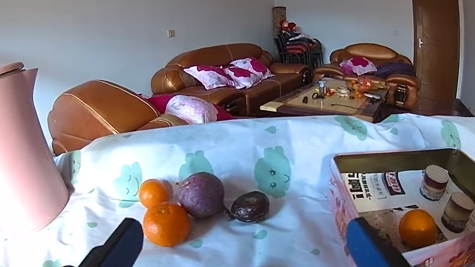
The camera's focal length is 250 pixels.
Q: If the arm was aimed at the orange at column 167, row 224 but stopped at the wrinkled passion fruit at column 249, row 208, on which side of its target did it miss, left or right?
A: right
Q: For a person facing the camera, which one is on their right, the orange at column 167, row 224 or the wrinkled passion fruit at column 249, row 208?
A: the orange
